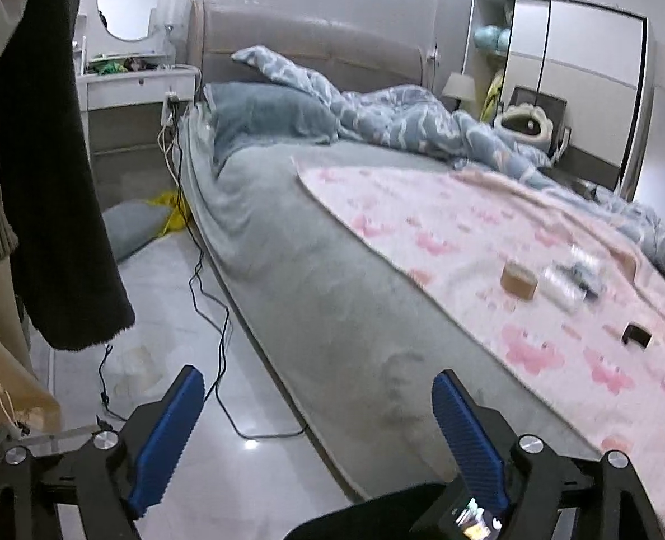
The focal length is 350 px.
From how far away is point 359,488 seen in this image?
0.452 meters

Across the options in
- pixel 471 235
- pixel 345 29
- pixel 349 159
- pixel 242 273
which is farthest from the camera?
pixel 345 29

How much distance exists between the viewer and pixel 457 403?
3.68 inches

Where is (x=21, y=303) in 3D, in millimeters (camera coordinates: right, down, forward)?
(-441, 44, 339)

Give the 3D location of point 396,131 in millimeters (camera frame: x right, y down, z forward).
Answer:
(220, -469, 1086)

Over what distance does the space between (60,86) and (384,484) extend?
2.078ft

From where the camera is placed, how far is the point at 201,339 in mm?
829

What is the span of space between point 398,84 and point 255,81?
1.028 metres

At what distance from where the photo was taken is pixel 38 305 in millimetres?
337

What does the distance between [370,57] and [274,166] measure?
60.37 inches

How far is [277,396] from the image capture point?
0.717 meters

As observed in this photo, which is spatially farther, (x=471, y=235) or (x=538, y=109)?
(x=538, y=109)

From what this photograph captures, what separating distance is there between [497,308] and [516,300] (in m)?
0.036

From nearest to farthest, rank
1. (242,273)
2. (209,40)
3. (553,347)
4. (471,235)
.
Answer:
(553,347), (471,235), (242,273), (209,40)

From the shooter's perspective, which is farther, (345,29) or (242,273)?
(345,29)

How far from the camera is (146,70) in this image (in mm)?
1193

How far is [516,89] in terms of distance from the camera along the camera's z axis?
202.0cm

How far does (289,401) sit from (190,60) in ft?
4.944

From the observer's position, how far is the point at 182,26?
1.219 m

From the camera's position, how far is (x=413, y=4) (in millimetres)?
1853

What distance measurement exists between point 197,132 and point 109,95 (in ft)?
1.537

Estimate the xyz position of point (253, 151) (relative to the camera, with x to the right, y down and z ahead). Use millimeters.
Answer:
(-200, -306, 837)

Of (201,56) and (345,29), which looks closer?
(201,56)
